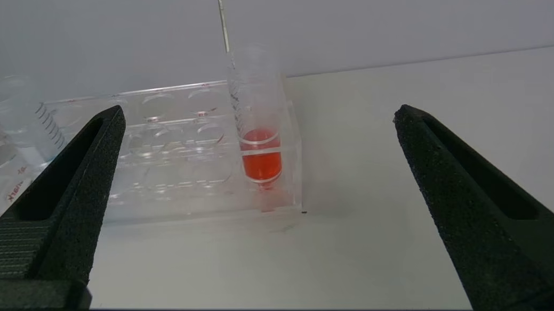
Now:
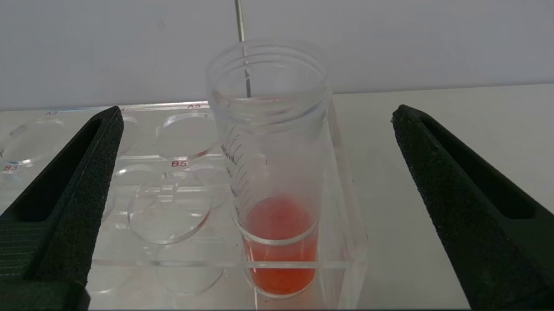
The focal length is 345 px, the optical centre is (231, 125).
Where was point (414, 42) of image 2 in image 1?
[342, 37]
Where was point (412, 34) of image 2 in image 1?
[340, 33]
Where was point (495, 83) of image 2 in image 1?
[400, 62]
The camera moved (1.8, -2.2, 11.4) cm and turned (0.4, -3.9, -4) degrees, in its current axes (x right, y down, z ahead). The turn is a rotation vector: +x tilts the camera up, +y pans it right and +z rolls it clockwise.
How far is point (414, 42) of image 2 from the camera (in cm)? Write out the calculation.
Match in image 1: (342, 37)
Lens distortion: small
With the camera's turn undone = (342, 37) rotated by (-0.4, 3.9, 4) degrees = (374, 46)
Disparity in x = 374 - 414 = -40 px
Pixels from centre = 374 - 231 = 143 px
Depth = (focal length * move right - pixels from centre * move ahead) / disparity = (345 * 1.8 - 143 * 11.4) / (-40) = (621 - 1630.2) / (-40) = -1009.2 / (-40) = 25.2 cm
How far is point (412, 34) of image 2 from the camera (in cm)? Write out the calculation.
Match in image 1: (340, 33)
Lens distortion: small
With the camera's turn undone = (340, 33) rotated by (-0.4, 3.9, 4) degrees = (372, 42)
Disparity in x = 372 - 412 = -40 px
Pixels from centre = 372 - 231 = 141 px
Depth = (focal length * move right - pixels from centre * move ahead) / disparity = (345 * 1.8 - 141 * 11.4) / (-40) = (621 - 1607.4) / (-40) = -986.4 / (-40) = 24.7 cm
